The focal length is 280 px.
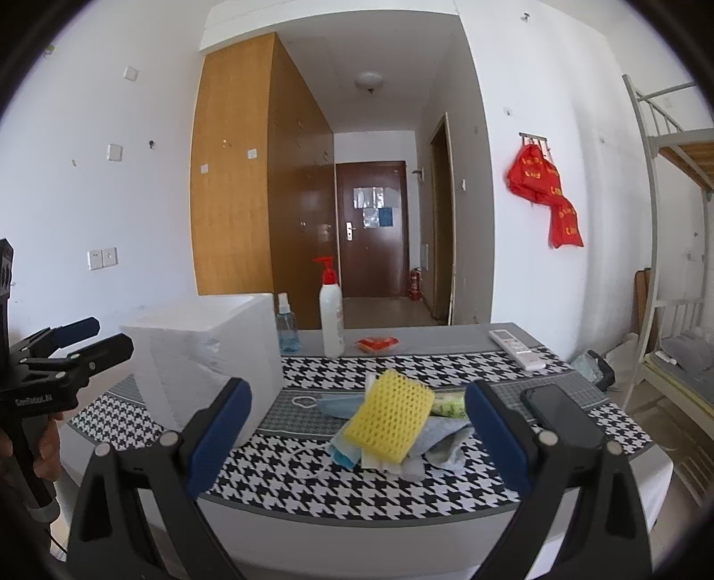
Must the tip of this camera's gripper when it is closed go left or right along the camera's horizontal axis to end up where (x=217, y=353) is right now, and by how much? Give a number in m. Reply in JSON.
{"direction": "left", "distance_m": 0.146}

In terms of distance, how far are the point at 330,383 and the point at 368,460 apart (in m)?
0.205

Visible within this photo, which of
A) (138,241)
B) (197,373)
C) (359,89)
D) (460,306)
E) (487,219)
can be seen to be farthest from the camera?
(359,89)

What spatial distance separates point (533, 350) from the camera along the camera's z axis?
493 mm

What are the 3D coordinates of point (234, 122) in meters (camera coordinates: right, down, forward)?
(-0.772, -1.135, 1.309)

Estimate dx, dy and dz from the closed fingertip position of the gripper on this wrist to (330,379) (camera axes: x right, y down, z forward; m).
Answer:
(-0.049, 0.094, 0.327)

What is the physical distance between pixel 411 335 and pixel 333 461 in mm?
406

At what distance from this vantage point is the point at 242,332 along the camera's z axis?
0.306m

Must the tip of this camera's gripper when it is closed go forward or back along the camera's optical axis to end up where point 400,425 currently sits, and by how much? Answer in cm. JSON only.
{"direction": "forward", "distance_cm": 13.3}

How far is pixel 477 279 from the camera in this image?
160.7cm

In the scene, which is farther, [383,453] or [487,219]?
[487,219]

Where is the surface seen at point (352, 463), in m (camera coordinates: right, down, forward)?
(-0.005, 0.173, 0.259)

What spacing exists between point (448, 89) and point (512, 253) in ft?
4.806

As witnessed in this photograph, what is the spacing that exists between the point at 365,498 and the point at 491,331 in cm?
48.5

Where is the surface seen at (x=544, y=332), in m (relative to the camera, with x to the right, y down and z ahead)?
(1.151, 0.179, 1.395)

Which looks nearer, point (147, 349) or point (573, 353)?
point (147, 349)

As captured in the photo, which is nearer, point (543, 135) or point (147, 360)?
point (147, 360)

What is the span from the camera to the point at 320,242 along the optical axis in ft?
9.334

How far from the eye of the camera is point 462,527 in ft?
0.553

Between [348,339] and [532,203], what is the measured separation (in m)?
1.311

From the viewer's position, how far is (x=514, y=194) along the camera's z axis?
1.215 meters

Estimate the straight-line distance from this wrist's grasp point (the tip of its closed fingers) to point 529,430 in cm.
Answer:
8.2

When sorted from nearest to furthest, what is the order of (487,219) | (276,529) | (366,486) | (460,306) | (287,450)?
(276,529)
(366,486)
(287,450)
(487,219)
(460,306)

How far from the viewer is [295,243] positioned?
77.99 inches

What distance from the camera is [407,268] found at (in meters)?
3.962

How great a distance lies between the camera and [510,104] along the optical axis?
3.499 ft

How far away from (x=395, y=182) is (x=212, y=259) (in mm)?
2946
